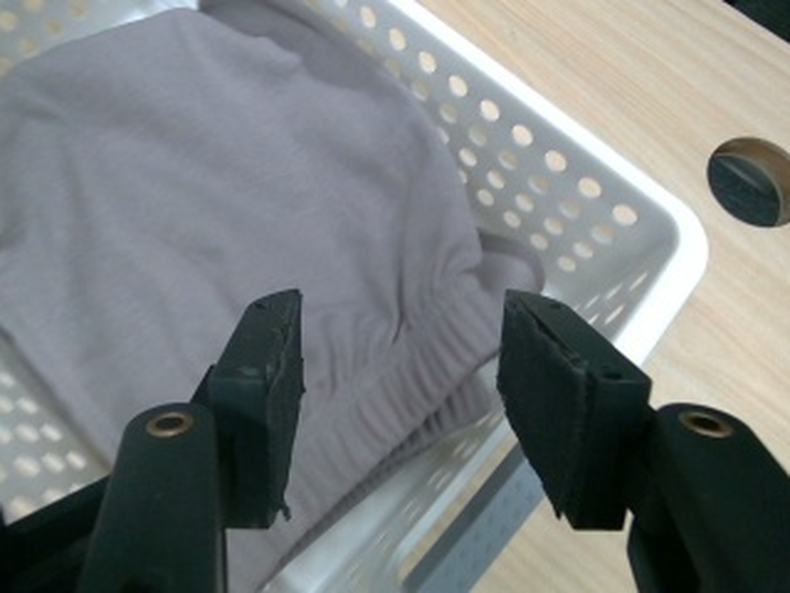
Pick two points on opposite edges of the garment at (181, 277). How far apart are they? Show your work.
Actual span ≈ 18.7 cm
Edge pixels: (59, 404), (383, 69)
Span in the image = √((383 − 59)² + (404 − 69)²) = 466 px
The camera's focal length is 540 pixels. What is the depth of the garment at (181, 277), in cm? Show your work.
Distance = focal length × actual span / span in the image = 540 × 18.7 / 466 = 21.7 cm
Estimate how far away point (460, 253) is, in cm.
17.8
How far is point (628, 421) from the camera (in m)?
0.071
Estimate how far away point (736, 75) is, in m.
0.282
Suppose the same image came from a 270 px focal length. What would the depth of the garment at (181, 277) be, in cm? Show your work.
Distance = focal length × actual span / span in the image = 270 × 18.7 / 466 = 10.8 cm
